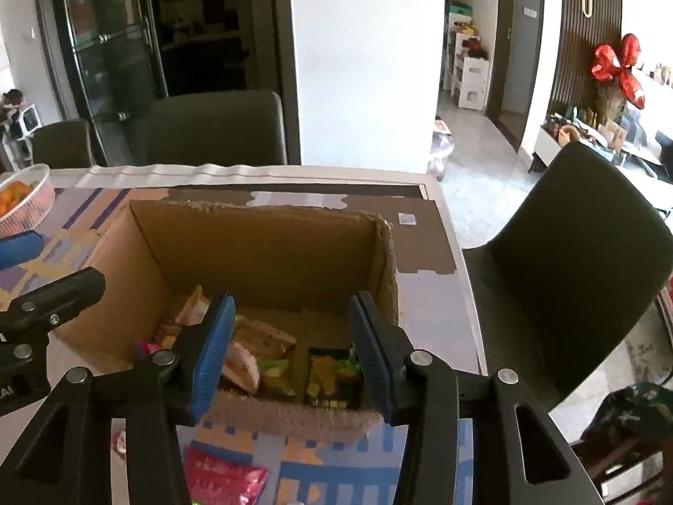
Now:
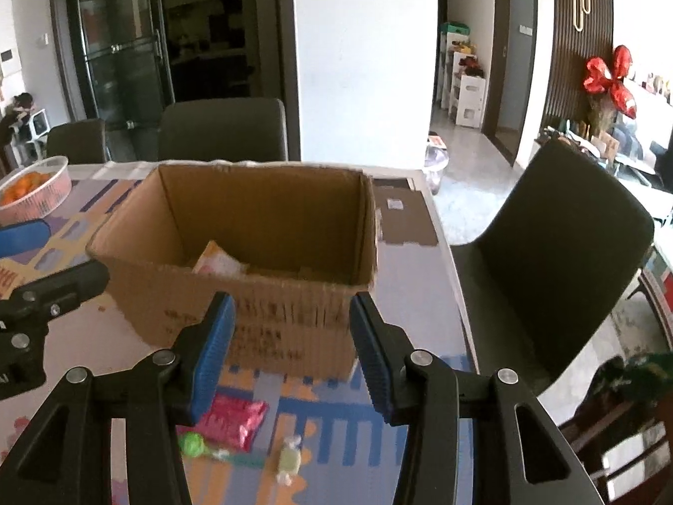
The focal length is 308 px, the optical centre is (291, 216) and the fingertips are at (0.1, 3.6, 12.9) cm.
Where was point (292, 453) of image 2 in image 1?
out of view
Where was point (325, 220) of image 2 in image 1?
[332, 264]
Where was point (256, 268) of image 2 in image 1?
[252, 309]
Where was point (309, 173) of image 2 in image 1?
[313, 216]
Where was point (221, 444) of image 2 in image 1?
out of view
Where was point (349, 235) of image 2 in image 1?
[361, 279]
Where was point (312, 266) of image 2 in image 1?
[316, 307]
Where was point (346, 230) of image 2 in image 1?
[357, 274]
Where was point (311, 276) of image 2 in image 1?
[316, 317]
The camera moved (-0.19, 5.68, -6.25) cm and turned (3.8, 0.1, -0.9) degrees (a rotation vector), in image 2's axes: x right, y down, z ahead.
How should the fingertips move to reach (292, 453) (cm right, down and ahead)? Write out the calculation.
Same point in image 1: out of view, so can't triangulate
Depth ~ 20.1 cm
Right of the camera ~ 0.1 cm
Down from the camera ~ 19.9 cm
Offset = (right, down, depth) - fingertips = (0.1, 19.9, 20.1) - (0.1, 3.6, 12.9) = (0.0, 16.3, 7.2) cm
Would the fingertips close on that exact spot? no
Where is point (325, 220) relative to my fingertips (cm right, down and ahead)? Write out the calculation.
Same point in image 1: (332, 264)
Lens distortion: small
Without the rotation = (332, 264) rotated by (-3.8, -0.1, 0.9) degrees = (331, 286)
Disparity in y = 286 - 220 = 66 px
Pixels from centre = 286 - 216 = 70 px
Depth = (focal length * move down - pixels from centre * move ahead) / disparity = (308 * 5.68 - 70 * (-6.25)) / 66 = (1749.44 - (-437.5)) / 66 = 2186.94 / 66 = 33.1 cm
Right of the camera = (x - centre x) * depth / focal length = (325 - 291) * 33.1 / 308 = 3.7 cm
Down from the camera = (y - centre y) * depth / focal length = (220 - 216) * 33.1 / 308 = 0.4 cm
Offset = (right, down, depth) - fingertips = (3.7, 0.4, 33.1) - (0.1, 3.6, 12.9) = (3.6, -3.2, 20.2) cm
Would the fingertips close on that exact spot? no
